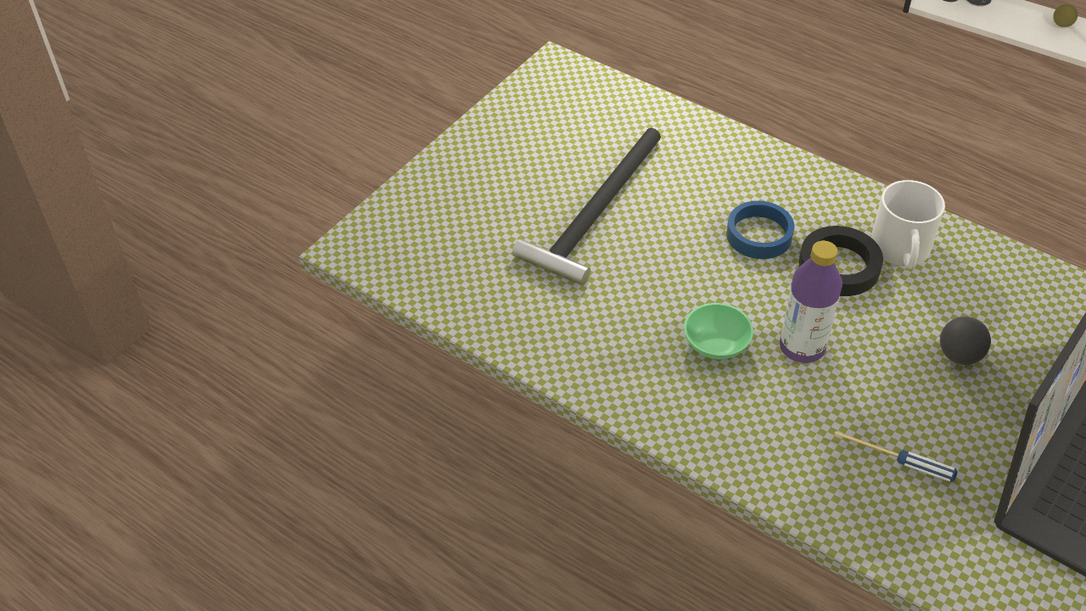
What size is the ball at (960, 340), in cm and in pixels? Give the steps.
True size ≈ 6.0 cm
Edges: (940, 340), (990, 340)
Size in pixels = 990 - 940 = 50 px
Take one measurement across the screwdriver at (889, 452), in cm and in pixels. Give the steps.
True size ≈ 14.8 cm
Edges: (835, 432), (955, 476)
Size in pixels = √((955 - 835)² + (476 - 432)²) = 128 px
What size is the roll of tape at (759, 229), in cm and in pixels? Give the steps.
True size ≈ 9.2 cm
Edges: (727, 224), (792, 235)
Size in pixels = √((792 - 727)² + (235 - 224)²) = 66 px
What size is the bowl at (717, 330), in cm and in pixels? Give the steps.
True size ≈ 8.8 cm
Edges: (685, 330), (752, 330)
Size in pixels = 752 - 685 = 67 px
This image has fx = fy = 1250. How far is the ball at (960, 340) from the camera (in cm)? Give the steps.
Distance from the camera = focal length × true size / size in pixels = 1250 × 6.0 / 50 = 150.0 cm
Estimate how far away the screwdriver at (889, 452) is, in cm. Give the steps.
Distance from the camera = focal length × true size / size in pixels = 1250 × 14.8 / 128 = 144.5 cm
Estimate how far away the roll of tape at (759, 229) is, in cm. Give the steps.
Distance from the camera = focal length × true size / size in pixels = 1250 × 9.2 / 66 = 174.2 cm
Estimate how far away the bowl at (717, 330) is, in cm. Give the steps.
Distance from the camera = focal length × true size / size in pixels = 1250 × 8.8 / 67 = 164.2 cm
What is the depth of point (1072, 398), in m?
1.54
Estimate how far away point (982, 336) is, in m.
1.57
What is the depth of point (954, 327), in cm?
158.4
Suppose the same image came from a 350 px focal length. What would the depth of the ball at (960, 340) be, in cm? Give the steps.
Distance from the camera = focal length × true size / size in pixels = 350 × 6.0 / 50 = 42.0 cm
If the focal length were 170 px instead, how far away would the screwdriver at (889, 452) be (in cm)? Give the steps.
Distance from the camera = focal length × true size / size in pixels = 170 × 14.8 / 128 = 19.7 cm
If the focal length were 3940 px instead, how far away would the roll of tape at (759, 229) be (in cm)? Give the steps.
Distance from the camera = focal length × true size / size in pixels = 3940 × 9.2 / 66 = 549.2 cm
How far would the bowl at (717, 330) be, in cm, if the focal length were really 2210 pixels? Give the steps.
Distance from the camera = focal length × true size / size in pixels = 2210 × 8.8 / 67 = 290.3 cm
